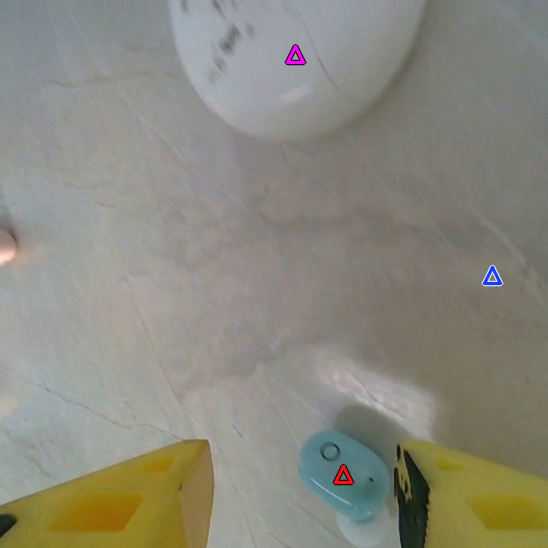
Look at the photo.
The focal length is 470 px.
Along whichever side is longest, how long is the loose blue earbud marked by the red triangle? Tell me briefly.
I'd guess 1.0 inches.

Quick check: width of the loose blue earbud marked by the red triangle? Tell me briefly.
0.6 inches or so.

